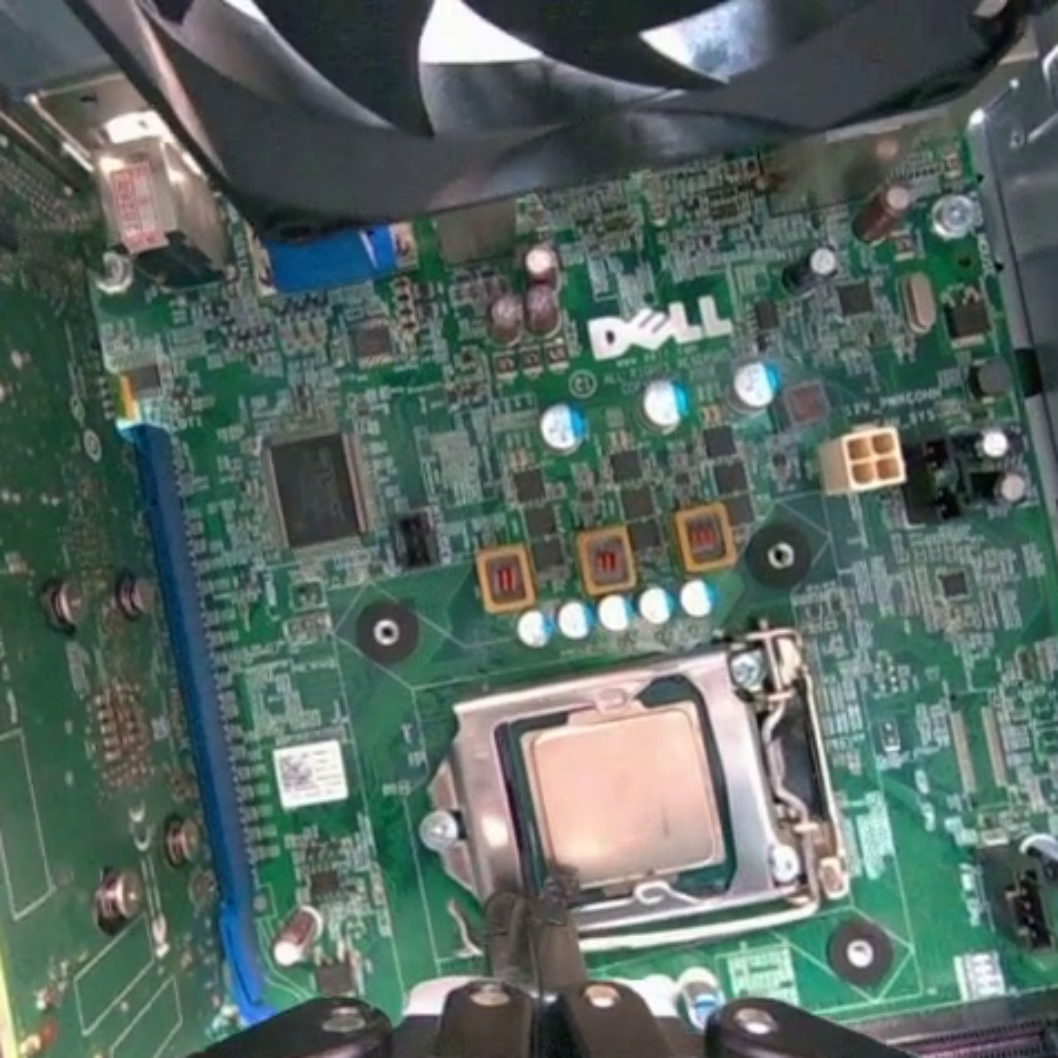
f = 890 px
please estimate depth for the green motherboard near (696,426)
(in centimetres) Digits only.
16.5
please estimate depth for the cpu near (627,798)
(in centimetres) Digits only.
15.9
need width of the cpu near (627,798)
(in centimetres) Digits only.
3.3
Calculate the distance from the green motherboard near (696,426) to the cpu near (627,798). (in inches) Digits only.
2.7
